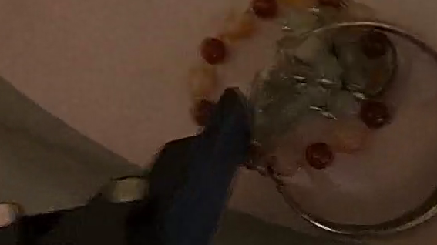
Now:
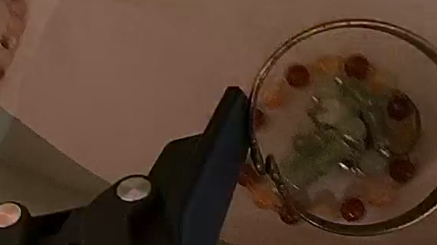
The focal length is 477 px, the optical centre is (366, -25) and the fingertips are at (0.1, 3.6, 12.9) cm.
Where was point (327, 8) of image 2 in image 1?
out of view
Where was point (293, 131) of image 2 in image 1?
[259, 66]
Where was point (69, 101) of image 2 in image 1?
[27, 34]
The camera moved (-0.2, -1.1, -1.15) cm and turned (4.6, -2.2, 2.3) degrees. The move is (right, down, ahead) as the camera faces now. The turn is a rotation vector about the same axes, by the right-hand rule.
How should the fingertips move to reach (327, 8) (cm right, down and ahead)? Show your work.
Same point in image 1: out of view, so can't triangulate
Depth ≈ 16.1 cm
Right of the camera = (x − centre x) × depth / focal length = (327 − 366) × 16.1 / 477 = -1.3 cm
Down from the camera = (y − centre y) × depth / focal length = (8 − (-25)) × 16.1 / 477 = 1.1 cm
From the fingertips = (right, down, depth) − fingertips = (-1.3, 1.1, 16.1) − (0.1, 3.6, 12.9) = (-1.4, -2.5, 3.2) cm
Would the fingertips close on that exact spot? no
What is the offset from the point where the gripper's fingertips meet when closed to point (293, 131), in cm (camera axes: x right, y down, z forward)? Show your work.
Same point in image 1: (259, 66)
Lens distortion: too large to triangulate
Depth ≈ 14.4 cm
Right of the camera ≈ -2.3 cm
Down from the camera ≈ 4.9 cm
From the fingertips = (right, down, depth) − fingertips = (-2.3, 4.9, 14.4) − (0.1, 3.6, 12.9) = (-2.4, 1.3, 1.5) cm
Would the fingertips close on that exact spot? maybe
